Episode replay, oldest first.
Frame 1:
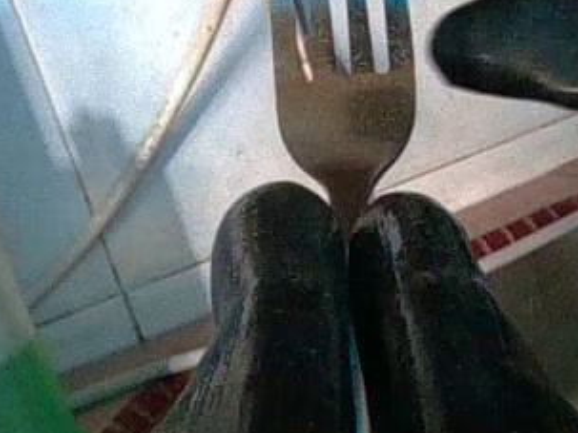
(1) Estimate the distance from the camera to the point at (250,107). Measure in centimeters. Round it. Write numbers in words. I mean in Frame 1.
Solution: fifty-two centimetres
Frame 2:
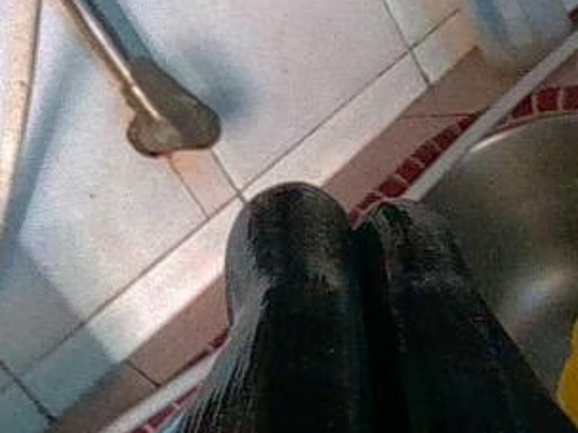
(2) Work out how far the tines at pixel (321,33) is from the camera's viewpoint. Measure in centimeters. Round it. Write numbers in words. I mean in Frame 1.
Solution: twelve centimetres
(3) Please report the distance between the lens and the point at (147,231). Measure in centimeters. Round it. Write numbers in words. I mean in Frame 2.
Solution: fifty-one centimetres
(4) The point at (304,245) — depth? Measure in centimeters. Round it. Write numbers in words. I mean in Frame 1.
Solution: nine centimetres
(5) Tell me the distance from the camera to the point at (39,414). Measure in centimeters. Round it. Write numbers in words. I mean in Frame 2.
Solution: forty-eight centimetres
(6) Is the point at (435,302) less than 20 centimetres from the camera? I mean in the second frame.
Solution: yep
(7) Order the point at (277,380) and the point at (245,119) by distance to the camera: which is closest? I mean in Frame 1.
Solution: the point at (277,380)
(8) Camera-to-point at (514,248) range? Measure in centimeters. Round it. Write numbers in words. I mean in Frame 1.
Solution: fifty centimetres
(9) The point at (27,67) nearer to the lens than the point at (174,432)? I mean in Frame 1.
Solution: nope
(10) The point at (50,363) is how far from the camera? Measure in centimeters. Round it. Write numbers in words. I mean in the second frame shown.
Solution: forty-eight centimetres
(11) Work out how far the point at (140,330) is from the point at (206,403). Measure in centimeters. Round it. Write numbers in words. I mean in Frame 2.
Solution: forty-six centimetres
